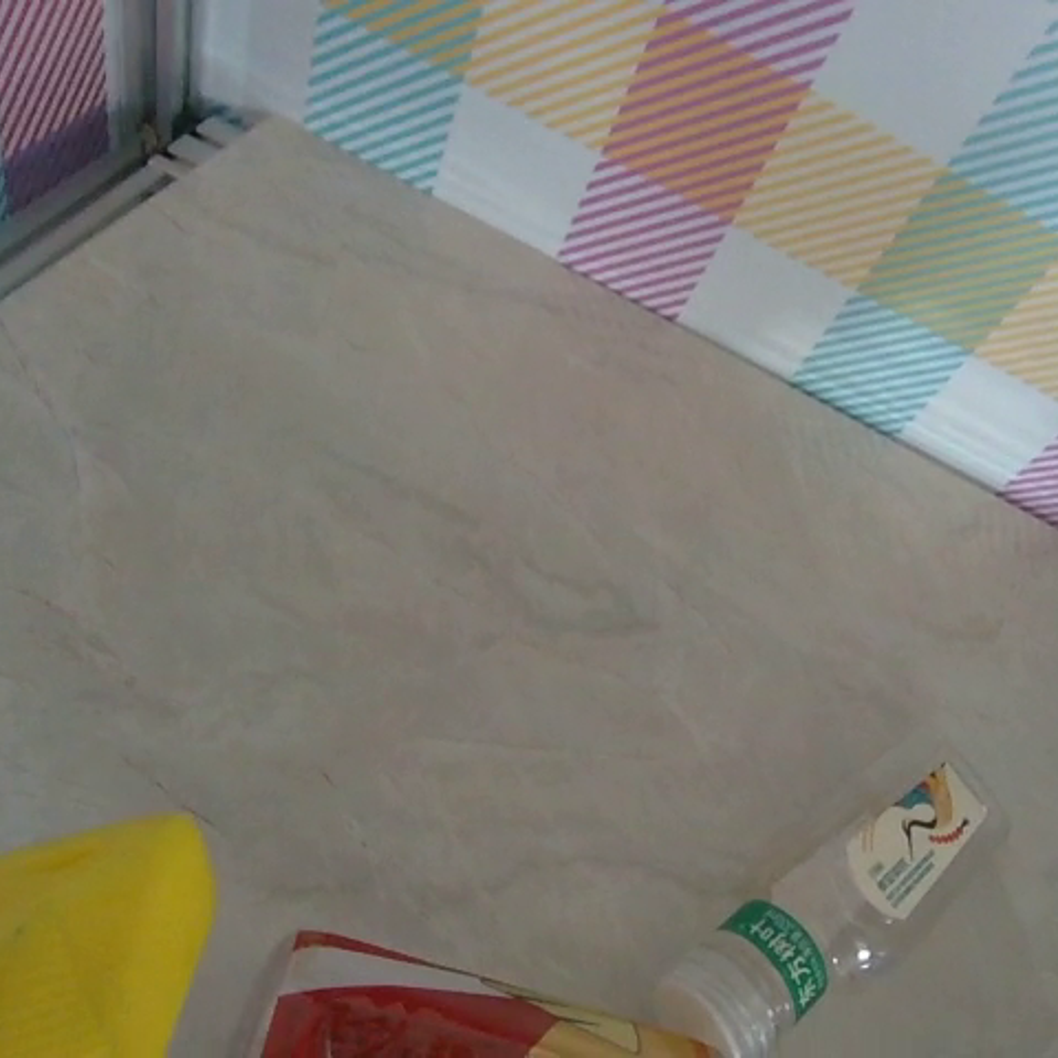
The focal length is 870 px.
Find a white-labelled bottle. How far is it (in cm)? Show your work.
Pixel: (851, 909)
Edge pixels: (788, 869), (886, 967)
Span in the image = sqrt((886 - 788)**2 + (967 - 869)**2) = 139 px
Actual span ~ 4.9 cm
Distance from the camera = focal length * actual span / span in the image = 870 * 4.9 / 139 = 30.7 cm
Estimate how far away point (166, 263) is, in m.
0.423
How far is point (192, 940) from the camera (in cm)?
9.0
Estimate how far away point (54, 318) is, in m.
0.379
